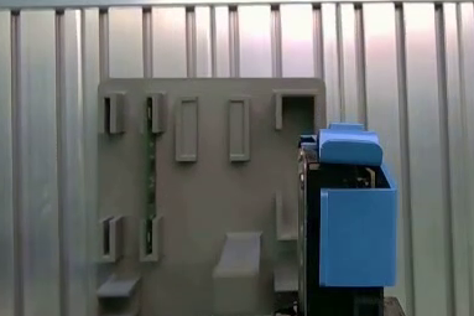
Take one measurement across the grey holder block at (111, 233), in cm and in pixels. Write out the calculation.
True size ≈ 3.7 cm
Edge pixels: (111, 217), (111, 262)
Apparent size = 262 - 217 = 45 px
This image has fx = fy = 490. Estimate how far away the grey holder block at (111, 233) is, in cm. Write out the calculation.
Depth = focal length · true size / apparent size = 490 · 3.7 / 45 = 40.3 cm
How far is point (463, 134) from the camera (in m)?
0.47
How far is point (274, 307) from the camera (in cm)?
44.5
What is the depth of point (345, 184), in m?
0.13
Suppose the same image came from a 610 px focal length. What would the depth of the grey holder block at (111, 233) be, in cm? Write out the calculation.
Depth = focal length · true size / apparent size = 610 · 3.7 / 45 = 50.2 cm
